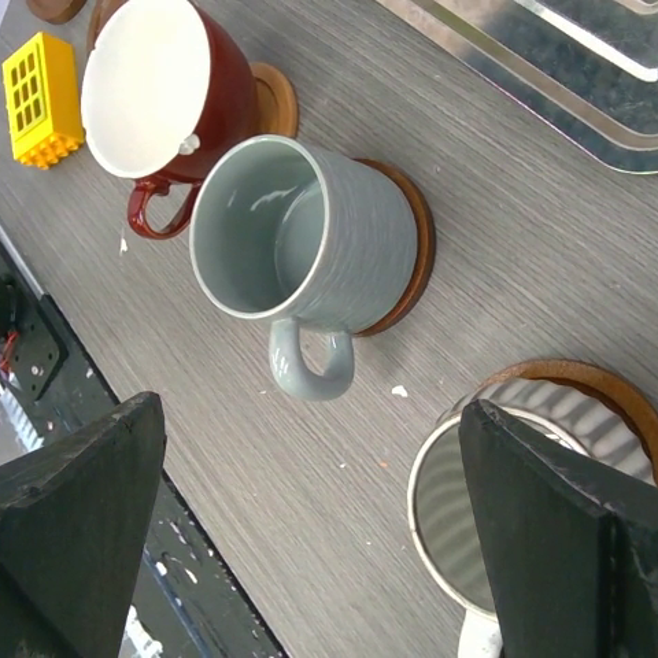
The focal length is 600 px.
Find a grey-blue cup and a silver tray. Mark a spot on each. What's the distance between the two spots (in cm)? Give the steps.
Grey-blue cup: pixel (276, 222), depth ≈ 37.2 cm
Silver tray: pixel (643, 74), depth ≈ 28.1 cm
Gap in the image plane ≈ 19.1 cm
Depth gap = 37.2 - 28.1 = 9.1 cm
Distance = √(gap in the image plane² + depth gap²) = √(19.1² + 9.1²) = 21.2 cm
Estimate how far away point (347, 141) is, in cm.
37.6
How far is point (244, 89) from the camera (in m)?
0.363
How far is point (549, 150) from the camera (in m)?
0.308
